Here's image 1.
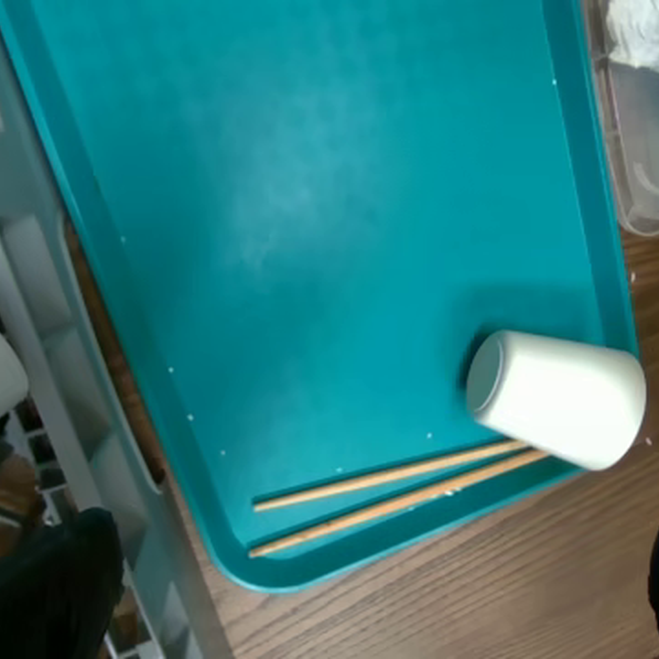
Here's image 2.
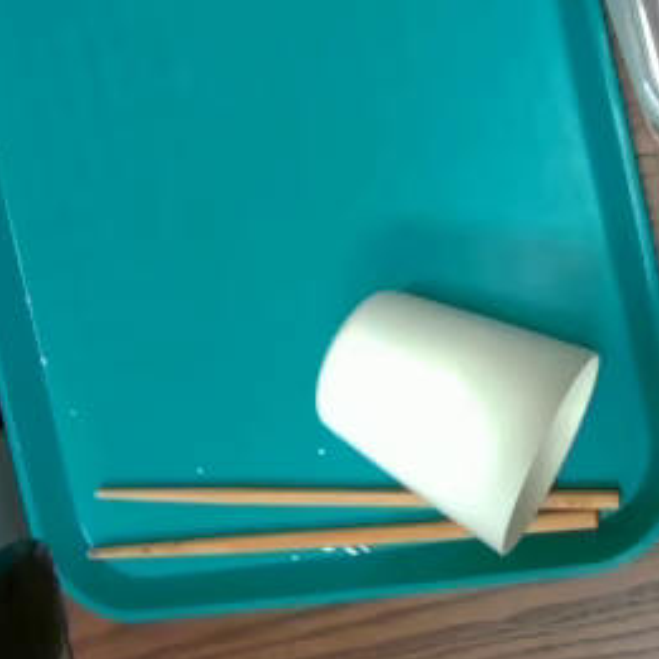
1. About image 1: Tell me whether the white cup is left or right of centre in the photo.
Right.
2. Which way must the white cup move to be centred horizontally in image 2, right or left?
Left.
